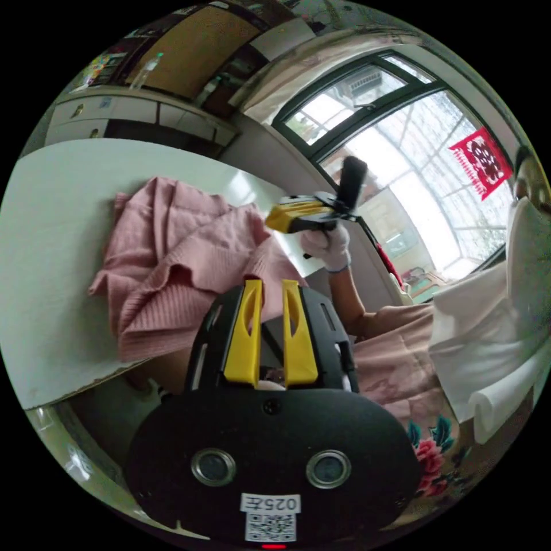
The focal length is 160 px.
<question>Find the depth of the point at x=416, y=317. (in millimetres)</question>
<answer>248 millimetres</answer>
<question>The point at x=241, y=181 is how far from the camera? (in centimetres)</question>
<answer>41 centimetres</answer>
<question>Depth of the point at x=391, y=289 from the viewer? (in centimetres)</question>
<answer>67 centimetres</answer>
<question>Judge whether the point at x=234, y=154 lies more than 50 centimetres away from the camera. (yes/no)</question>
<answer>yes</answer>
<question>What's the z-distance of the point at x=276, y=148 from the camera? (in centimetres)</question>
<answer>72 centimetres</answer>
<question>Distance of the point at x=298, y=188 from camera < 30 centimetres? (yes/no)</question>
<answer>no</answer>
